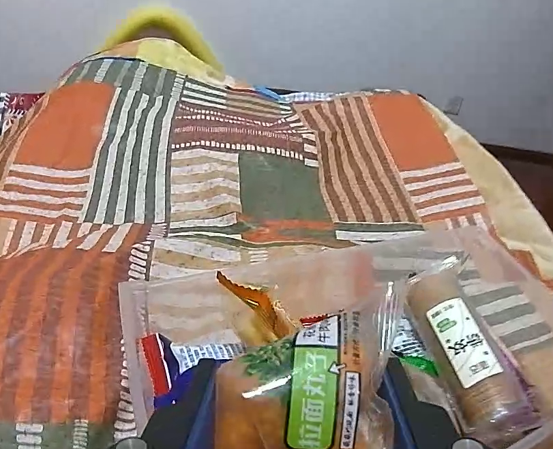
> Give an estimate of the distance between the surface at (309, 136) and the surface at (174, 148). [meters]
0.188
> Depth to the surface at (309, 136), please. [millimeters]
580
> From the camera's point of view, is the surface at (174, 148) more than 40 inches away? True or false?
false
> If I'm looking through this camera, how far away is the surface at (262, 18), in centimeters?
135.5
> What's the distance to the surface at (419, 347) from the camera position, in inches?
9.5
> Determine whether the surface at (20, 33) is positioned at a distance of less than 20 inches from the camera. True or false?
false
